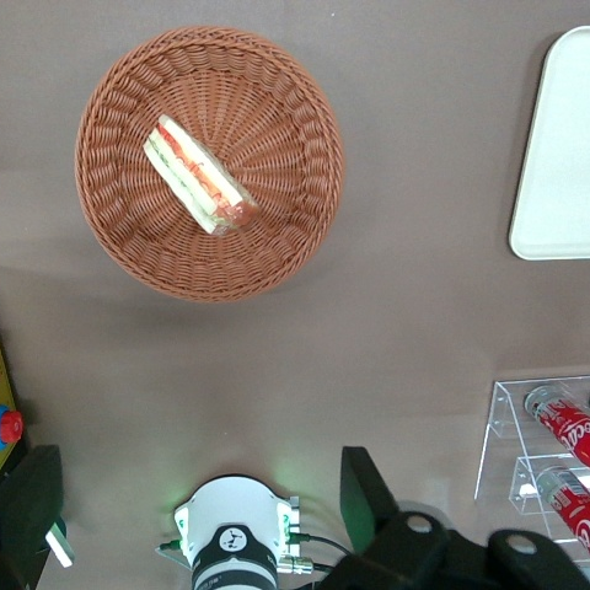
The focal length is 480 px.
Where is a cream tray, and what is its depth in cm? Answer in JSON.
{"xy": [583, 148], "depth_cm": 57.0}
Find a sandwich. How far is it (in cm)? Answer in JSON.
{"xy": [200, 178], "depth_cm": 47.6}
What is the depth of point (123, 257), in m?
0.555
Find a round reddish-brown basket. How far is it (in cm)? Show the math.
Position in the image: (127, 148)
Endpoints: (209, 27), (209, 301)
Span in pixels = 301 − 27 = 274 px
True span ≈ 29.0 cm
Distance from the camera = focal length × true span / span in pixels = 480 × 29.0 / 274 = 50.8 cm
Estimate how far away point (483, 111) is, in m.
0.554
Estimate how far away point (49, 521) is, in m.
0.142
